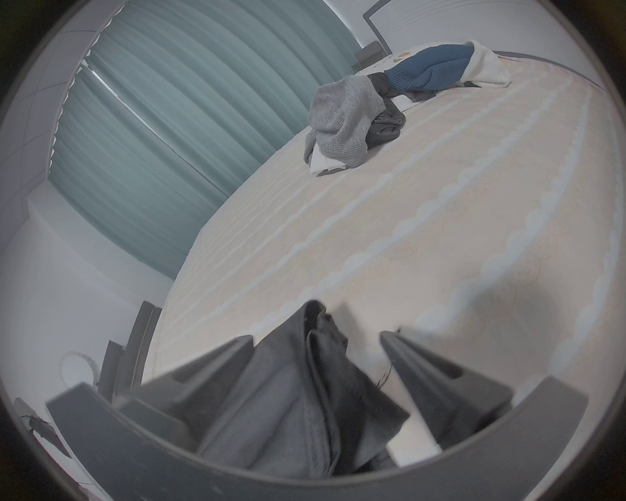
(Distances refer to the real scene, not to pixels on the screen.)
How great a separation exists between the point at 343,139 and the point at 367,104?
81 millimetres

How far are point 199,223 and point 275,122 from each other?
1.214m

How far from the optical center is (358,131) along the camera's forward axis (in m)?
0.212

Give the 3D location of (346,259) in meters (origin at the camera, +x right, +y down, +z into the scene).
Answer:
(0.033, 0.008, 0.164)

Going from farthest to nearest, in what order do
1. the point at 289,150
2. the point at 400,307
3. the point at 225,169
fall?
the point at 225,169 → the point at 289,150 → the point at 400,307

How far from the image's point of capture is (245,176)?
1.341m

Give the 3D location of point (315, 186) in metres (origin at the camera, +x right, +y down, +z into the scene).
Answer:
(0.005, -0.119, 0.299)

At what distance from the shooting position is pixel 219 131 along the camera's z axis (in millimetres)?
1049

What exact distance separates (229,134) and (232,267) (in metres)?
1.309

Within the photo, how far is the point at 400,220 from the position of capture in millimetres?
148

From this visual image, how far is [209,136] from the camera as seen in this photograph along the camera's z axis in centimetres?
105.5

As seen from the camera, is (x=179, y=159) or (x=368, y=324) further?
(x=179, y=159)

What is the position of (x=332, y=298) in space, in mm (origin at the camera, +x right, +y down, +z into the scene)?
(18, 43, 149)

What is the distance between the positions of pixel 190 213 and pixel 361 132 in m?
1.785

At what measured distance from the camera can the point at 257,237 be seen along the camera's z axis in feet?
1.105

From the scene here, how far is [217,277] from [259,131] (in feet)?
4.153

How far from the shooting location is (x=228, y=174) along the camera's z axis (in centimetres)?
129.3

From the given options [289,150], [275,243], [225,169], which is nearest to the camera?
[275,243]

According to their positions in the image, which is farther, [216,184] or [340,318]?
[216,184]

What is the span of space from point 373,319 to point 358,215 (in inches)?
4.58

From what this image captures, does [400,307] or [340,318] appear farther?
[340,318]

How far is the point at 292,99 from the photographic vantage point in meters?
1.009

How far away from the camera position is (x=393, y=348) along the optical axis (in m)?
0.081
